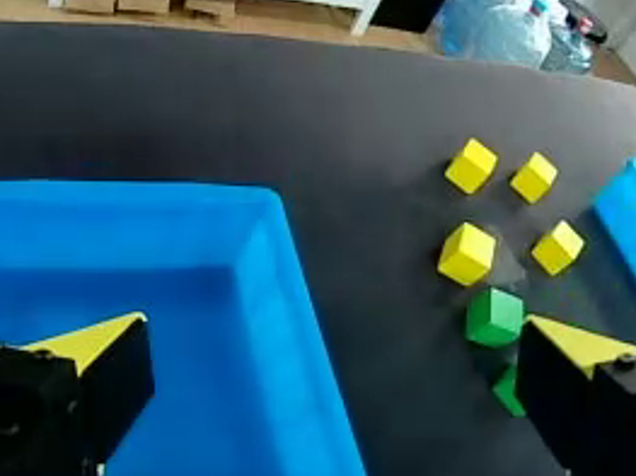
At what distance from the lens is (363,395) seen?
0.976 feet

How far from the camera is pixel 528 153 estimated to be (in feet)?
1.654

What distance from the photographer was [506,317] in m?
0.334

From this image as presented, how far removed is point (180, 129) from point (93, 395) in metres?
0.292

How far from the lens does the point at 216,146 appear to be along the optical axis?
0.355 m

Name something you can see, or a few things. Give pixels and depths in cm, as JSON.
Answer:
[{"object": "yellow cubes", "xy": [467, 254], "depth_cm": 35.2}]

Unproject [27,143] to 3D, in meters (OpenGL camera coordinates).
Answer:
(-0.193, 0.054, -0.294)

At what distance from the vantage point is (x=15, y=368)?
72 mm

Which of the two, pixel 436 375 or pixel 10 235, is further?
pixel 436 375

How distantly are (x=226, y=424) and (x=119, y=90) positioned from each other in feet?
0.803

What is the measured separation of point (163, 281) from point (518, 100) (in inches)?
18.44

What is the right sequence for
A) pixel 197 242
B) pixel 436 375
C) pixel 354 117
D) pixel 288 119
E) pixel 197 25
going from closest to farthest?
pixel 197 242 < pixel 436 375 < pixel 288 119 < pixel 354 117 < pixel 197 25

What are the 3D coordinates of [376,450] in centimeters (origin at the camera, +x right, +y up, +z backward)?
(3.3, -12.7, -28.1)

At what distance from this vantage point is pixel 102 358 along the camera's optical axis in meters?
0.090

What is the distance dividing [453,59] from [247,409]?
17.99 inches

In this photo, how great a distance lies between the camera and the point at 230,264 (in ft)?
0.988

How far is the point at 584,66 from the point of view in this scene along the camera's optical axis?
1.755 meters

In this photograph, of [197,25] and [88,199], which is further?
[197,25]
